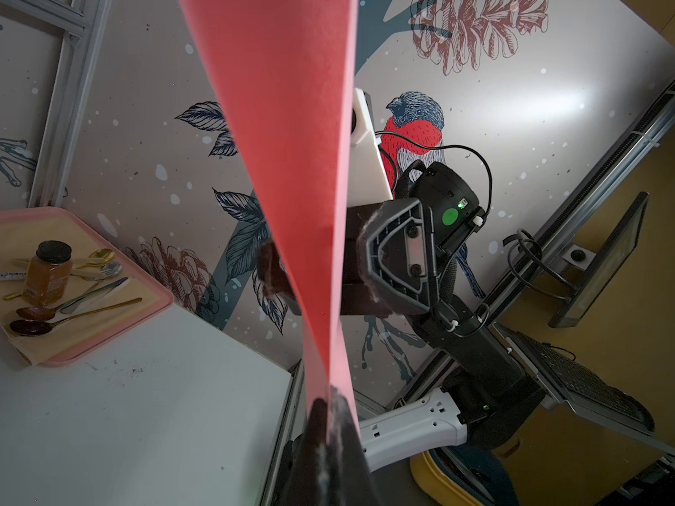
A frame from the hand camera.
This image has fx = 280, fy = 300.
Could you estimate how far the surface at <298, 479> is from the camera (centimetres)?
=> Its depth is about 6.4 centimetres.
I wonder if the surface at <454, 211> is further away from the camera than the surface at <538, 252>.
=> No
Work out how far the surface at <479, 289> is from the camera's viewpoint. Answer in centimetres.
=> 67.9 centimetres from the camera.
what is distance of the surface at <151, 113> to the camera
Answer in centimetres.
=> Approximately 59.7 centimetres.
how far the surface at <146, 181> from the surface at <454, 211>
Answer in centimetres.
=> Roughly 68.7 centimetres.
